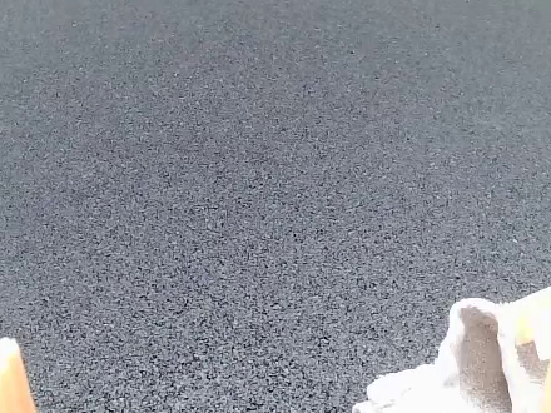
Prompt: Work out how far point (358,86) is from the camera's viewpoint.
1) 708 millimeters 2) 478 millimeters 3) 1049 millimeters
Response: 2

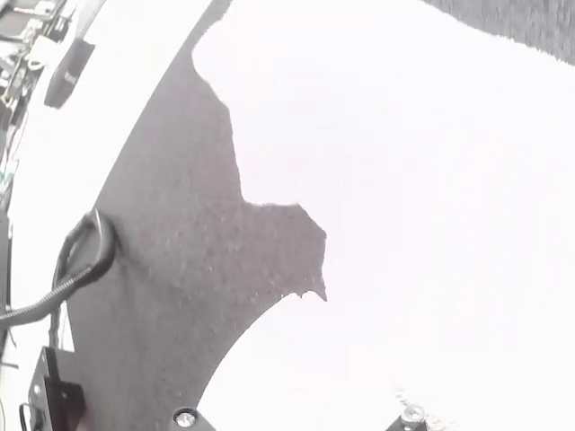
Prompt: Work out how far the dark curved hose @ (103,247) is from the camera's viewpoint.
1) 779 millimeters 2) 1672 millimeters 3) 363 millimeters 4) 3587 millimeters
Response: 3

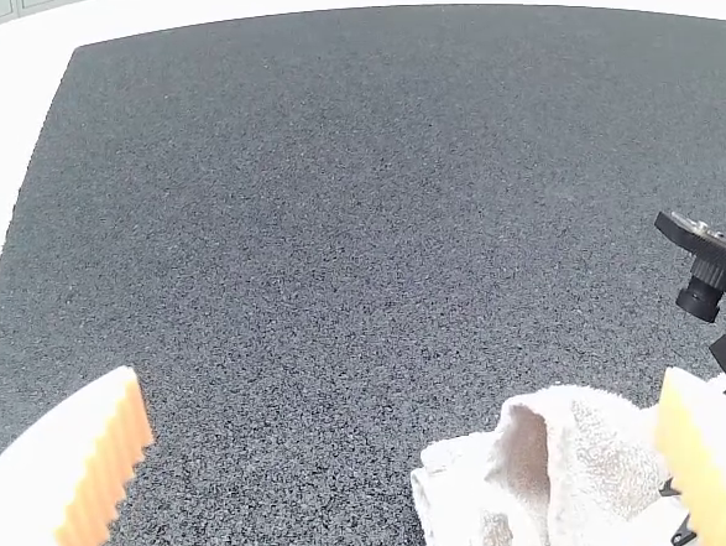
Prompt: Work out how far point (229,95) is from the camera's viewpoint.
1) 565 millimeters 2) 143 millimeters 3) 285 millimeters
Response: 1

